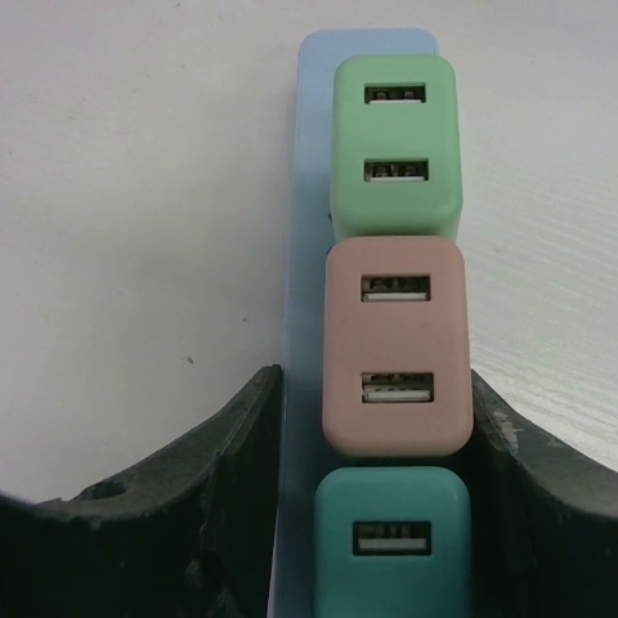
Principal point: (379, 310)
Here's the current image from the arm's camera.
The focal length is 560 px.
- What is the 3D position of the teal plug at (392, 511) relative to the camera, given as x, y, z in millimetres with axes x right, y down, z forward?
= (2, 32, 89)
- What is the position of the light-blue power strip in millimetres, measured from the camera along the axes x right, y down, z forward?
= (-17, 34, 130)
